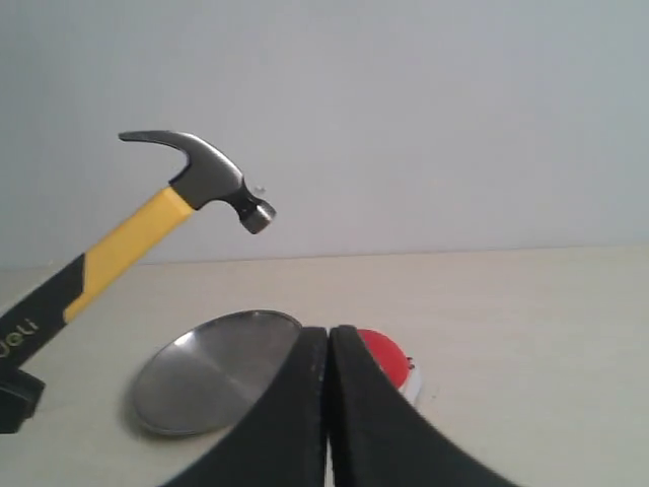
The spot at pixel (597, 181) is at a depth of 59.7 centimeters.
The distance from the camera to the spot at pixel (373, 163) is 68.6 centimeters.
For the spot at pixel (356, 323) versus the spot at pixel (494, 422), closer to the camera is the spot at pixel (494, 422).
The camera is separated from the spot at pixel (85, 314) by 81.8 centimeters.
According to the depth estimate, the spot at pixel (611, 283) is 55.5 centimeters from the camera.
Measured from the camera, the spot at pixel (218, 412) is 51.0 centimeters away.
